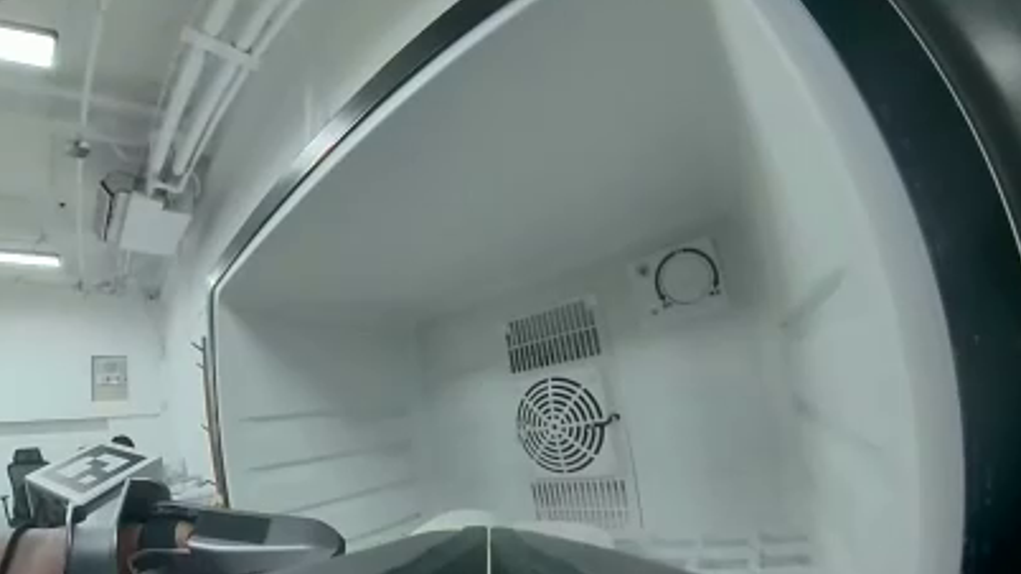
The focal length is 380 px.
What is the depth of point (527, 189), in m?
0.198
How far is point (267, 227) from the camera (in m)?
0.203
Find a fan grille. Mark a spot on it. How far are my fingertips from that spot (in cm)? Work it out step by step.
Where the fingertips would meet: pixel (470, 519), depth ≈ 10.7 cm
Fan grille: pixel (565, 430), depth ≈ 30.0 cm
Ahead = object depth − fingertip depth = 30.0 − 10.7 = 19.3 cm
Right of the fingertips ≈ 6.4 cm
Down from the fingertips ≈ 2.0 cm
Total distance = √(ahead² + right² + down²) = √(19.3² + 6.4² + 2.0²) = 20.4 cm
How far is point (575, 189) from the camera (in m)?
0.201
